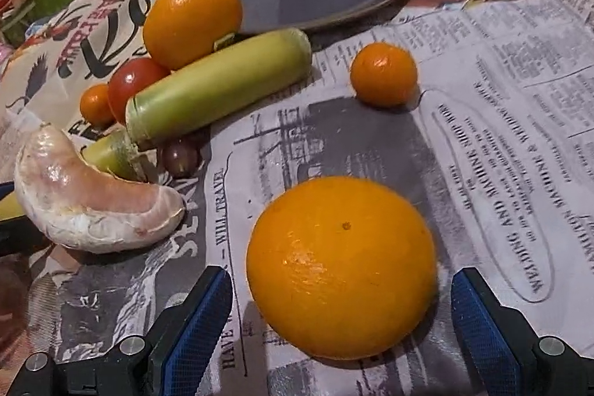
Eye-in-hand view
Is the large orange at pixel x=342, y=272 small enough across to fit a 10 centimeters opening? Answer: yep
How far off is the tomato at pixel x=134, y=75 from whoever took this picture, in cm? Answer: 19.1 centimeters
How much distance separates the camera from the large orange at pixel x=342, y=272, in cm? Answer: 9.1 centimeters
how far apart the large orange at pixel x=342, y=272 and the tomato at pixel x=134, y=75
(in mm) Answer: 185 millimeters
